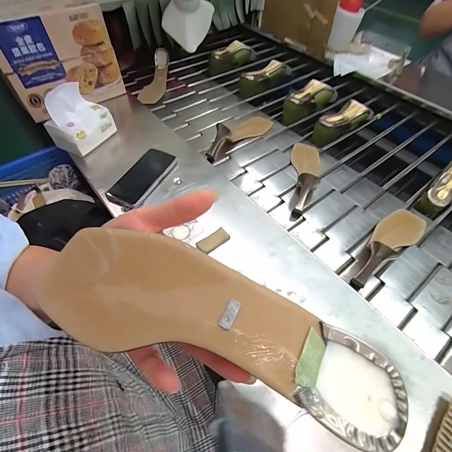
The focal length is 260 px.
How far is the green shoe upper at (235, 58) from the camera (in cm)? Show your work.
Edge pixels: (208, 71), (253, 50)
Physical size ≈ 19.4 cm
Size in the image = √((253 - 208)² + (71 - 50)²) = 50 px
Distance = focal length × physical size / size in the image = 260 × 19.4 / 50 = 100.9 cm
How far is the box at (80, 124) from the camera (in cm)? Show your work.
Edge pixels: (52, 89), (97, 147)
Physical size ≈ 16.9 cm
Size in the image = √((97 - 52)² + (147 - 89)²) = 73 px
Distance = focal length × physical size / size in the image = 260 × 16.9 / 73 = 60.2 cm
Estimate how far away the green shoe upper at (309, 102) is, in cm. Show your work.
Edge pixels: (281, 121), (334, 88)
Physical size ≈ 19.9 cm
Size in the image = √((334 - 281)² + (121 - 88)²) = 62 px
Distance = focal length × physical size / size in the image = 260 × 19.9 / 62 = 83.5 cm
